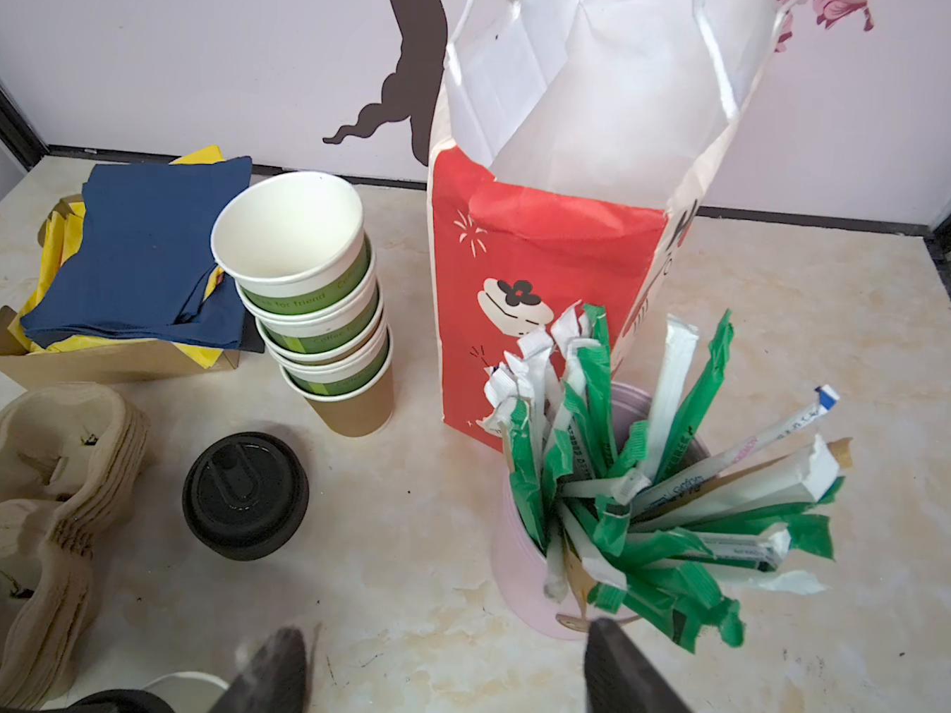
<question>If each half of the frame held a separate inventory, which half's inventory, left or right, would be missing the top cup?</question>
<answer>Right.</answer>
<question>Imagine arms parked at each side of the frame. Which arm, left or right, would need to stretch more to reach the top cup?</question>
<answer>Right.</answer>
<question>If a printer prints this photo starting from its top edge, which of the black lid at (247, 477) or the top cup gets printed first?</question>
<answer>The top cup.</answer>
<question>If the gripper's shell got scuffed by the black lid, which side, left or right in the camera's view, would the scuff least likely be on?</question>
<answer>Right.</answer>
<question>If the gripper must avoid moving toward the black lid, should it shift right or left in the camera image?</question>
<answer>Right.</answer>
